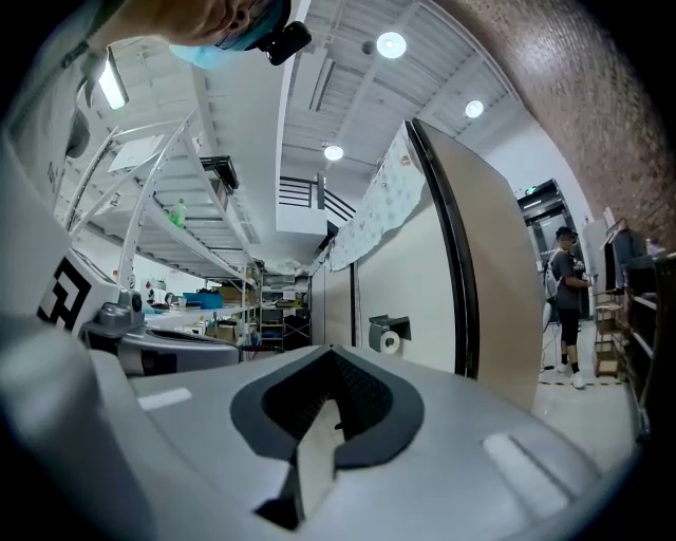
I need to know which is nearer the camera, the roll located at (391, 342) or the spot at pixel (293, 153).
the roll located at (391, 342)

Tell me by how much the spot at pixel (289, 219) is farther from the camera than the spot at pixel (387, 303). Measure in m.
2.30 m

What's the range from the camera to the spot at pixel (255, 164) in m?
1.51 m

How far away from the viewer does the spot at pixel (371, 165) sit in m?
4.99 m

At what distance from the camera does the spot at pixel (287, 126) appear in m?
3.46 m

